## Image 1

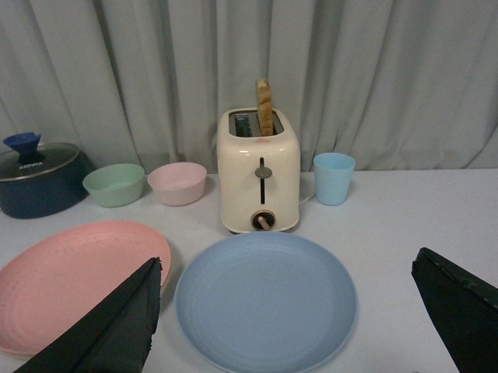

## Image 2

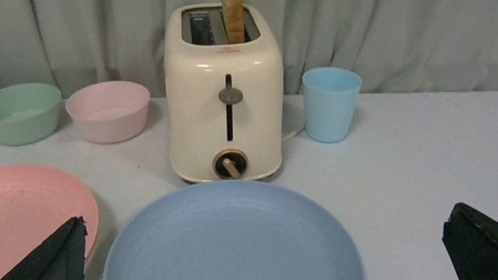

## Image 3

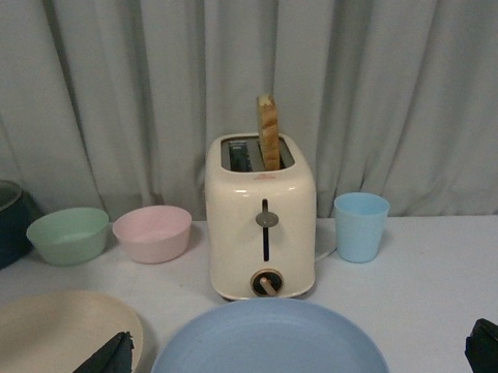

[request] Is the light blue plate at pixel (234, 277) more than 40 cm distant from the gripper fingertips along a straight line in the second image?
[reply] No
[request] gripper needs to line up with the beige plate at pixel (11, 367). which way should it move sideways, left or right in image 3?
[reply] Left
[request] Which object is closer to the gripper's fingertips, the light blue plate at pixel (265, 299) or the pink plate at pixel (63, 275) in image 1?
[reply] The light blue plate
